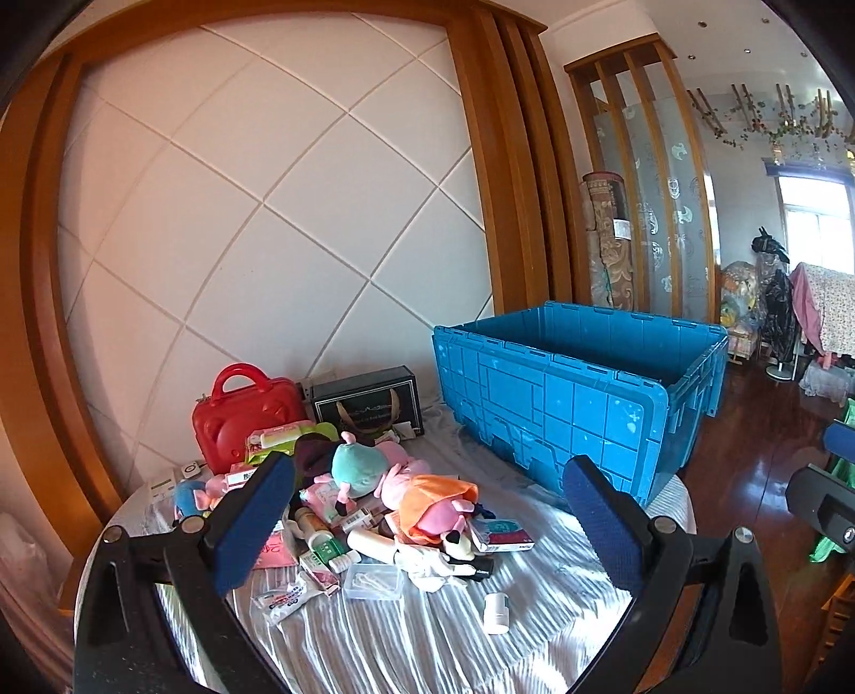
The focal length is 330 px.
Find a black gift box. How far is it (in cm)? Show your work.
Location: (363, 403)
Opposite edges: (315, 416), (418, 399)
Size in pixels = √((418 − 315)² + (416 − 399)²) = 104 px
Real size ≈ 27.5 cm
Distance from the camera = focal length × real size ÷ size in pixels = 330 × 27.5 ÷ 104 = 87.3 cm
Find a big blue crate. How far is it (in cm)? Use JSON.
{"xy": [550, 384], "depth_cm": 46.9}
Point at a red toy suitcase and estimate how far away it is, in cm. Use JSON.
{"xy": [224, 418], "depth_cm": 66.3}
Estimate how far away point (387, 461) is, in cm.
60.9
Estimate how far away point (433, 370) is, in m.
1.177
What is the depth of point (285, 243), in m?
0.862
